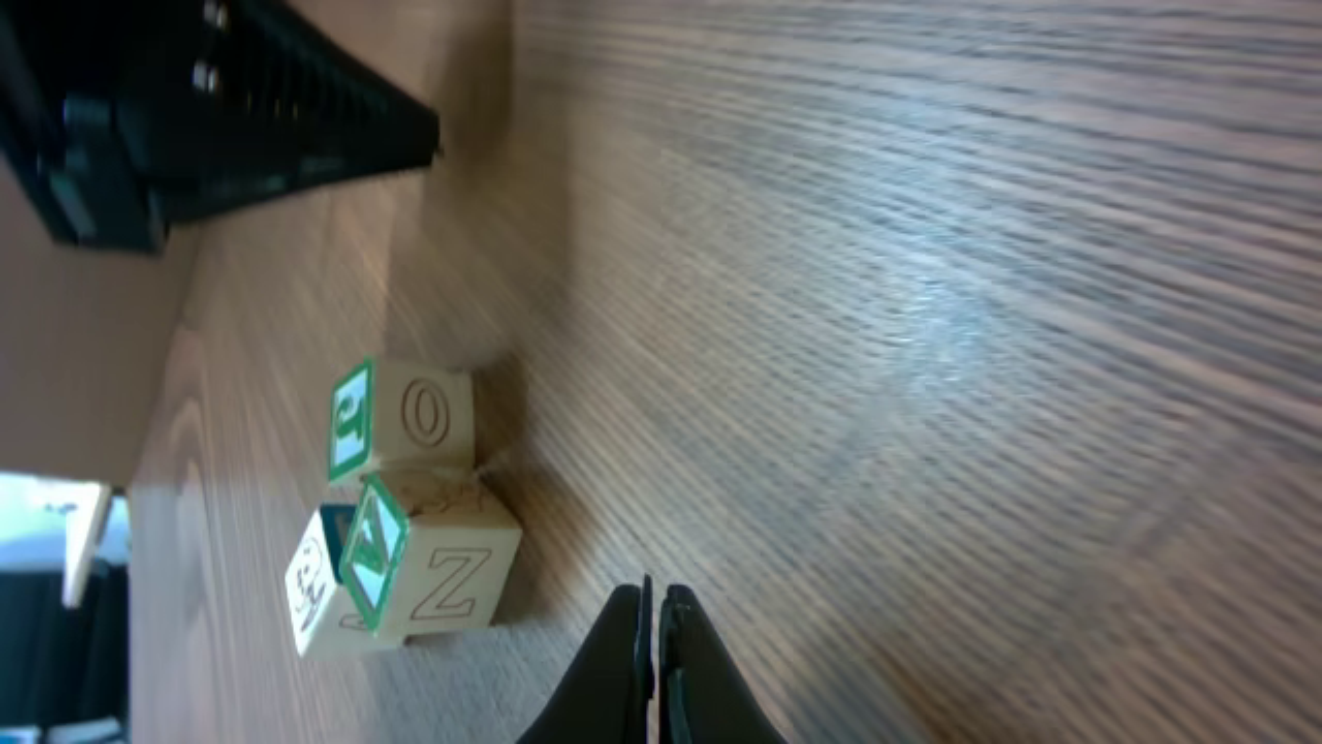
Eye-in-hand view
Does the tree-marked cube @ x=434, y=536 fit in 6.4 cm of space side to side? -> yes
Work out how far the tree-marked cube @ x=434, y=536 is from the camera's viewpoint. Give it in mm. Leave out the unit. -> 150
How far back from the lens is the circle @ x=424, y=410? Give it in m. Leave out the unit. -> 0.180
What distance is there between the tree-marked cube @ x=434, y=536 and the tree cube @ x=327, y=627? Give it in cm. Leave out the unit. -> 5.6
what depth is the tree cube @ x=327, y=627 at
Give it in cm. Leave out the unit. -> 17.7
